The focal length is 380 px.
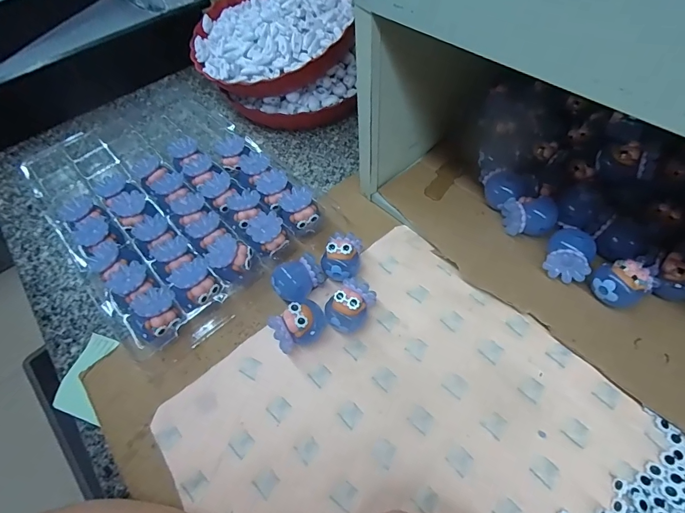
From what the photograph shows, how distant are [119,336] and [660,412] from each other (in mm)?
502

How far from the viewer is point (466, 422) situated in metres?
0.326

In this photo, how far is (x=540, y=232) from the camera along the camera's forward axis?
15.32 inches

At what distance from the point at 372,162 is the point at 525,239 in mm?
183

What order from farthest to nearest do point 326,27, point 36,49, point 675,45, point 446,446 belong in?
point 36,49 → point 326,27 → point 446,446 → point 675,45

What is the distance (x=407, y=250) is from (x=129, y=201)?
1.047 ft

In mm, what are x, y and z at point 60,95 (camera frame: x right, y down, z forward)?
(-466, -267, 630)

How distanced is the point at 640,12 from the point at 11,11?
0.957 m

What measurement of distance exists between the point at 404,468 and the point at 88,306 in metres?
0.367

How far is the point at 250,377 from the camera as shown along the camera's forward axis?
36.1cm

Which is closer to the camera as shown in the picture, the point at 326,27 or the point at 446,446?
the point at 446,446

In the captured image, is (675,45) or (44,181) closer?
(675,45)

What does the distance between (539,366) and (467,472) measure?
0.376 feet

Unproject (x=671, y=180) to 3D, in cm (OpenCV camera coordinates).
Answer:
(33.8, -7.8, 39.1)

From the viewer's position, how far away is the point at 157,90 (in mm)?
638

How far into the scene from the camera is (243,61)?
0.470 m

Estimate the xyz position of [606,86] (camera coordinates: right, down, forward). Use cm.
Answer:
(14.1, -9.1, 20.4)

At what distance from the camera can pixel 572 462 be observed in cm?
30.6

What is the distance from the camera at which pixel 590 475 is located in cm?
29.9

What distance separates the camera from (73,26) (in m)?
0.707

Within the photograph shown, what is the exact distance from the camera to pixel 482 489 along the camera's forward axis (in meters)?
0.297

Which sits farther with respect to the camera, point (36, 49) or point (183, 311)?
point (36, 49)

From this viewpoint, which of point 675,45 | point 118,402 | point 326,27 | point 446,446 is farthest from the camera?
point 326,27
